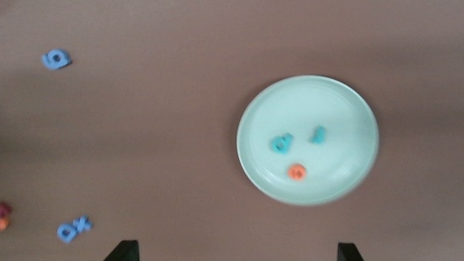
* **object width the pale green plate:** 20cm
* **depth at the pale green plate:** 48cm
